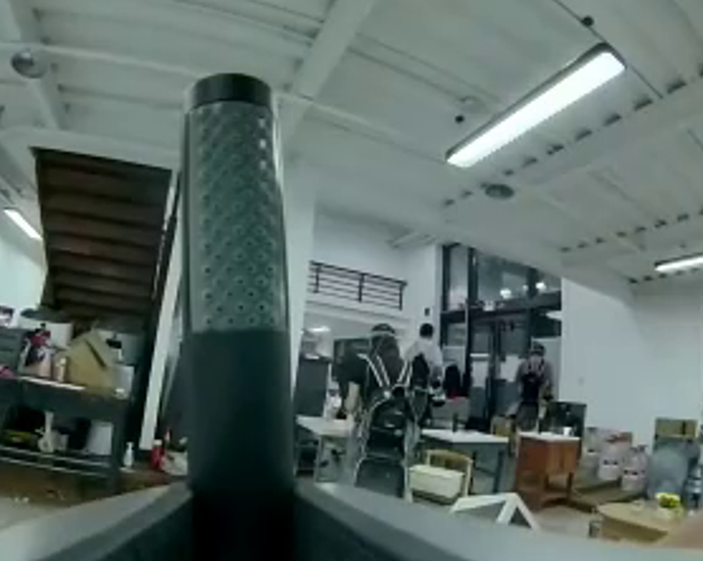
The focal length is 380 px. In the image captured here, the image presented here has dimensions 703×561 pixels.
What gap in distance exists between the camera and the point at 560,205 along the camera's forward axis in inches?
136.55

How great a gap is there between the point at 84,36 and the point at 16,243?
390.5cm

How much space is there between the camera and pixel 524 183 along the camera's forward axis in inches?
117.45

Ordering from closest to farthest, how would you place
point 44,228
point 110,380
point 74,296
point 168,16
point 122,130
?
1. point 168,16
2. point 110,380
3. point 122,130
4. point 44,228
5. point 74,296

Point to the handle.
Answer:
[236, 339]

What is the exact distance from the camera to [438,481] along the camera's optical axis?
251.3cm

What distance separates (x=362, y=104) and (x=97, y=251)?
2.905 m

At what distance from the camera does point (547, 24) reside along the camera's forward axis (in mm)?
1704

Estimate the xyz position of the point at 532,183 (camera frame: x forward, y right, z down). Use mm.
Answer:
(2930, 1392, -732)

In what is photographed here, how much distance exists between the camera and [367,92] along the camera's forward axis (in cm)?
229.5

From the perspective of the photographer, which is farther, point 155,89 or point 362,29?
point 155,89

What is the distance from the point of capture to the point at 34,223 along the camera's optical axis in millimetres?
3578

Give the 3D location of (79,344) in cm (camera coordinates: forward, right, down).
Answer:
(203.6, -174.6, 42.0)

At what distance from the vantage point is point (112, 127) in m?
2.488

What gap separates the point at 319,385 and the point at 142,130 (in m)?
2.510

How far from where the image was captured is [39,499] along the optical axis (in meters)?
1.658

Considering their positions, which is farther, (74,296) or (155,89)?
(74,296)

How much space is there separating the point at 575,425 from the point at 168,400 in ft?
17.766
